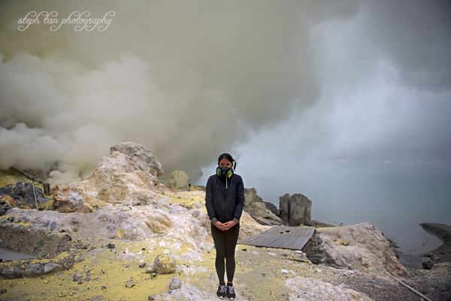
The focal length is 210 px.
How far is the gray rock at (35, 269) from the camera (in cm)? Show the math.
Edges: (26, 269), (42, 269)
Actual size ~ 23.4 cm
Size in pixels = 42 - 26 = 16 px
Distance = focal length * actual size / size in pixels = 210 * 23.4 / 16 = 307.1 cm
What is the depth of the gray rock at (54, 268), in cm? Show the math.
Edges: (43, 269), (61, 266)
Actual size ~ 28.2 cm
Size in pixels = sqrt((61 - 43)**2 + (269 - 266)**2) = 18 px
Distance = focal length * actual size / size in pixels = 210 * 28.2 / 18 = 329.0 cm
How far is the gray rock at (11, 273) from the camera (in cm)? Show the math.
Edges: (1, 273), (22, 273)
Actual size ~ 28.9 cm
Size in pixels = 22 - 1 = 21 px
Distance = focal length * actual size / size in pixels = 210 * 28.9 / 21 = 289.0 cm
